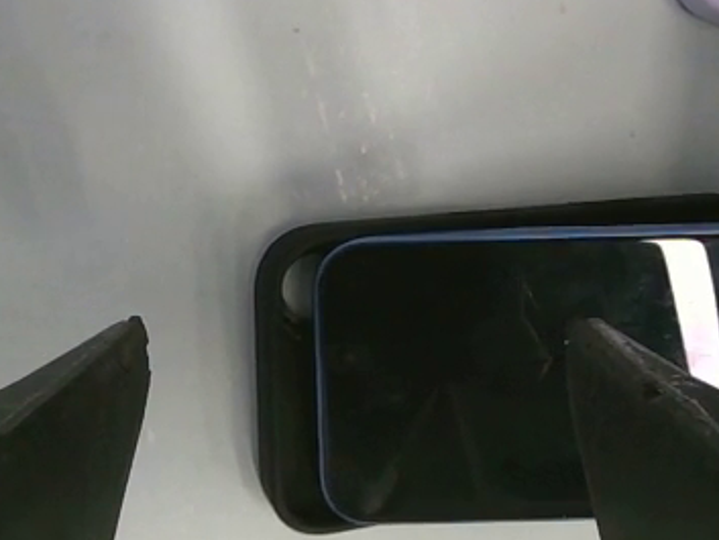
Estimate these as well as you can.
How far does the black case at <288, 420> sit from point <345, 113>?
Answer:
Around 7.4 centimeters.
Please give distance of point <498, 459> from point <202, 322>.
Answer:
Around 7.8 centimeters.
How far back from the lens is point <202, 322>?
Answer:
Around 18.4 centimeters.
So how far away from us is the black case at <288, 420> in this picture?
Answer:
Around 19.1 centimeters.
